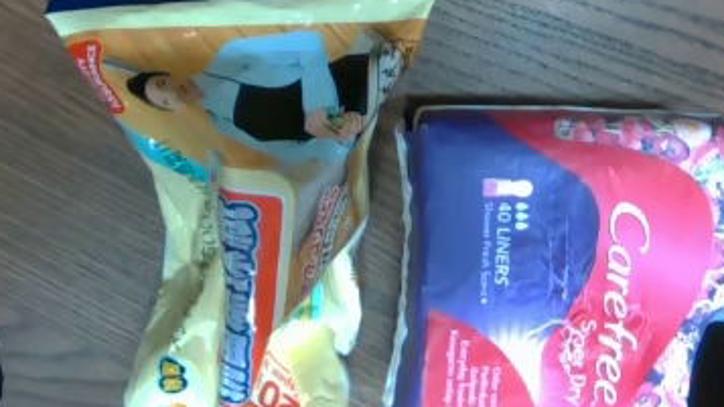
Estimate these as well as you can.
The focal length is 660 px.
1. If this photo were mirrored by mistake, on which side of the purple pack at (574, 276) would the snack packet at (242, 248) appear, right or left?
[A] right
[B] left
A
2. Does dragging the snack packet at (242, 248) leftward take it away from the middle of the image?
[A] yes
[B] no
A
